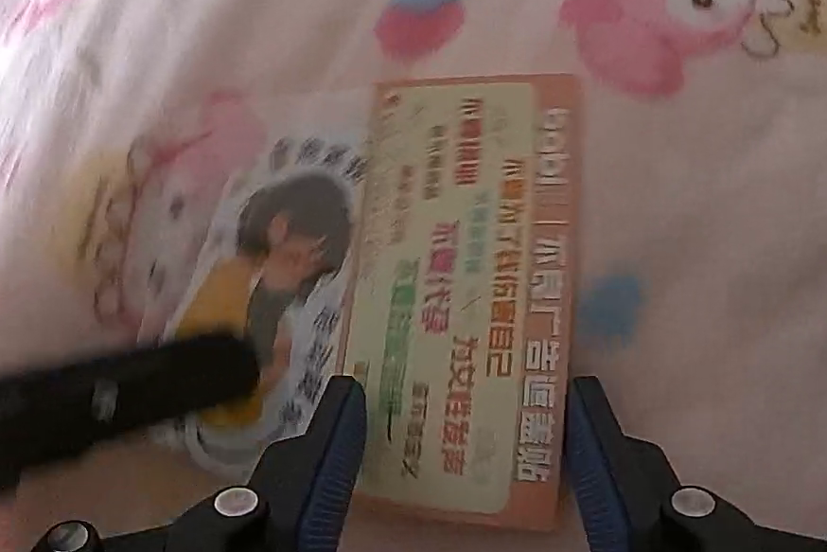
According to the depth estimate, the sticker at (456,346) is 13.1 cm from the camera.
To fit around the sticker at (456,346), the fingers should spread 5.2 cm.
